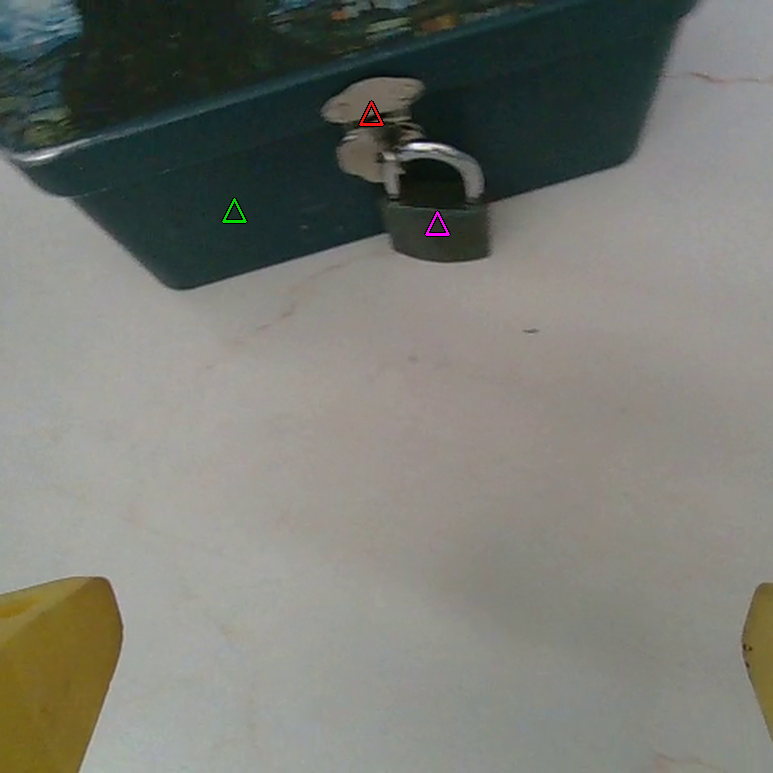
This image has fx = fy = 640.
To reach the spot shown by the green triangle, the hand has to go left.
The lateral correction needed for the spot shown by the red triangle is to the left.
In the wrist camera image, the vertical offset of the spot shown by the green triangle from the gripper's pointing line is 3.7 cm up.
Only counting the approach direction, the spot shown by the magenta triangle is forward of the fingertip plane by 11.6 cm.
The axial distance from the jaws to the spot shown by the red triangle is 9.5 cm.
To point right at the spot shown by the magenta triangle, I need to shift 0.1 cm right and 3.2 cm up.
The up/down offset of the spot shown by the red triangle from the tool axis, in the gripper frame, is 6.3 cm up.
